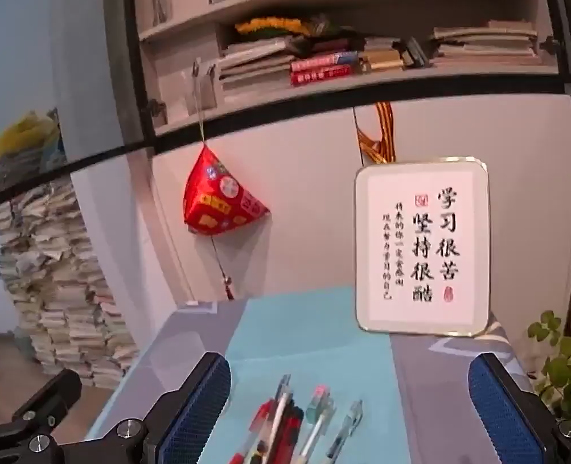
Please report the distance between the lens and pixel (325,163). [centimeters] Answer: 76.7
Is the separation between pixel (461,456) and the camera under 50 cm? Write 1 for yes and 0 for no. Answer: 1
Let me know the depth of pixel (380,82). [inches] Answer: 27.4
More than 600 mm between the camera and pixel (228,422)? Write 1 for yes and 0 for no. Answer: 0
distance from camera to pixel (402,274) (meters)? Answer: 0.465
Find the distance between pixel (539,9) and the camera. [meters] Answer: 0.562
